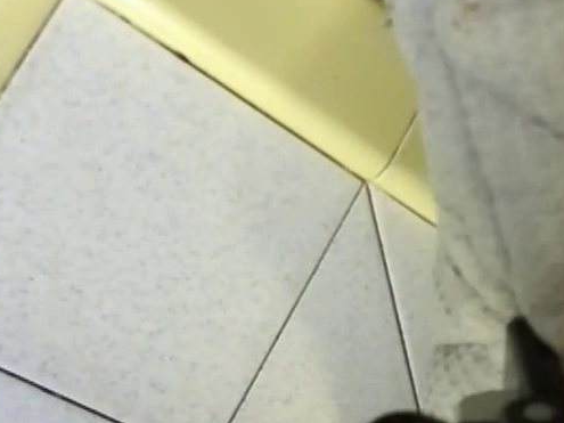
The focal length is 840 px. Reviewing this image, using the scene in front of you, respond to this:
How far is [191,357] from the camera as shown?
0.894 feet

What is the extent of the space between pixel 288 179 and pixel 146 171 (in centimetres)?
4.5

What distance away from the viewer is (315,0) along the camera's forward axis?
0.910 feet

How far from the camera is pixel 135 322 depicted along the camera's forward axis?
0.878ft

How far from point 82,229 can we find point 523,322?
0.153 m

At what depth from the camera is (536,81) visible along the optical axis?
12.4cm

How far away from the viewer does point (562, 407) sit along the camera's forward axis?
0.401 feet

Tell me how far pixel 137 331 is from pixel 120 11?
0.096 m

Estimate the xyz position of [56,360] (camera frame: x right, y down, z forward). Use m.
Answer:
(-0.067, 0.045, 0.261)

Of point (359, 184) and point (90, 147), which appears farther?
point (359, 184)

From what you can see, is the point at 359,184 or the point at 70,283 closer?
the point at 70,283

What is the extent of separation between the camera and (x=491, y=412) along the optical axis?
133 millimetres

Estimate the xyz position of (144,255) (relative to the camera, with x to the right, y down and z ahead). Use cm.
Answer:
(-4.2, 1.4, 26.8)

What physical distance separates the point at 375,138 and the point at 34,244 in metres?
0.111

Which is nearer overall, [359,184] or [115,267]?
[115,267]

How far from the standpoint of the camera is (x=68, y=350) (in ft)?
0.861

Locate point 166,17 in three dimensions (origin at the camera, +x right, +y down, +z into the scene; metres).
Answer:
(-0.033, -0.057, 0.266)

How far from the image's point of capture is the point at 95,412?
265mm

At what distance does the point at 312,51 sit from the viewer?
277 millimetres

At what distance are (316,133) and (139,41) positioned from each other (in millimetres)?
61

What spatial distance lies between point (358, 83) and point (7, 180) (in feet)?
0.366
